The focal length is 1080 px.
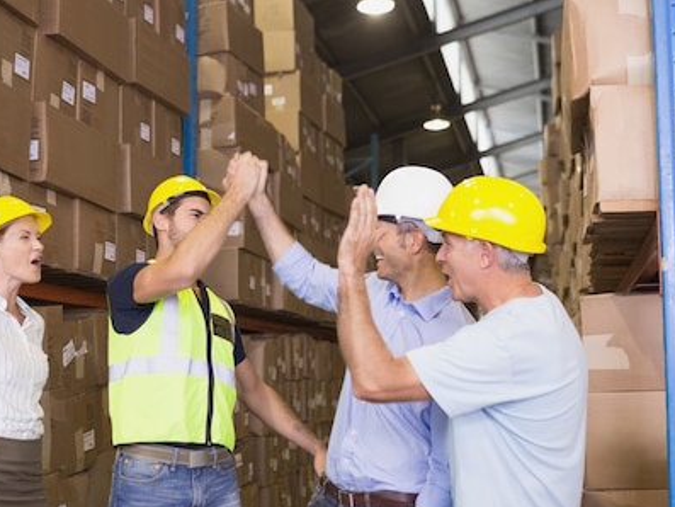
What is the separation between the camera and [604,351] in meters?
3.84

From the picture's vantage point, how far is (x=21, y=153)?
12.7 ft

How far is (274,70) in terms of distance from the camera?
25.3 feet

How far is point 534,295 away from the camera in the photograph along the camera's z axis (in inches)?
96.7

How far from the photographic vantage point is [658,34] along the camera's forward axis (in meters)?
3.03

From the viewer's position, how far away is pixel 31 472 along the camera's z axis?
9.93ft

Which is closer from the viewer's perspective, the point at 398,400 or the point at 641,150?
the point at 398,400

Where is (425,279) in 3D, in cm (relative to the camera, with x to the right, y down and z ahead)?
(23, 7, 288)

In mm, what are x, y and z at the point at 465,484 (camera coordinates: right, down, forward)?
(276, 501, 2355)

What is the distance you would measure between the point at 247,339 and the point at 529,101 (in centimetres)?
1238

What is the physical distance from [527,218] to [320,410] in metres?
6.53

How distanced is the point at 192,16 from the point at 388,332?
4018mm

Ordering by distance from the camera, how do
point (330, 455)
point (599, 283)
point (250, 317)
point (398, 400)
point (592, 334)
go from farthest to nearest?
point (250, 317) → point (599, 283) → point (592, 334) → point (330, 455) → point (398, 400)

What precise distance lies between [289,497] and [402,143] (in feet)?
33.9

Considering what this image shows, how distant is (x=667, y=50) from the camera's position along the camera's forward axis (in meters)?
3.02

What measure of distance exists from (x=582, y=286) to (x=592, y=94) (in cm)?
269

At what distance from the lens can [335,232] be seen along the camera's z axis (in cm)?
904

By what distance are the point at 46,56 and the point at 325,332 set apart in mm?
6195

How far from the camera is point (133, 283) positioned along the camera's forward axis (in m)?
3.06

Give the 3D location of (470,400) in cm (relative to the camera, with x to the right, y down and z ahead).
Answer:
(28, 31, 229)

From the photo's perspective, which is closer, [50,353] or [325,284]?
[325,284]

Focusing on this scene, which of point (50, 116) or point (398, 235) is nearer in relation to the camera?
point (398, 235)

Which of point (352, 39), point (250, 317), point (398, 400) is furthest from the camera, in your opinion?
point (352, 39)
